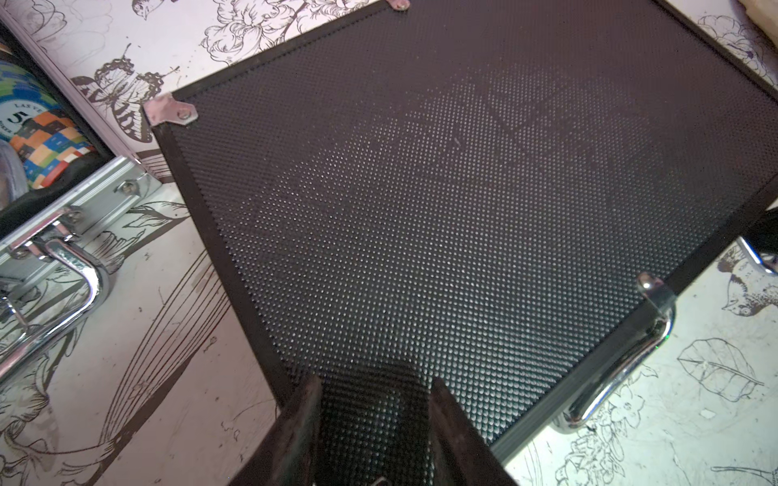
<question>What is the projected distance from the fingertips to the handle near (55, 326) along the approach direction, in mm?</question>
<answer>Approx. 51 millimetres</answer>
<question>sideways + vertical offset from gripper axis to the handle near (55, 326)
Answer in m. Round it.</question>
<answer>0.18 metres left and 0.02 metres down</answer>
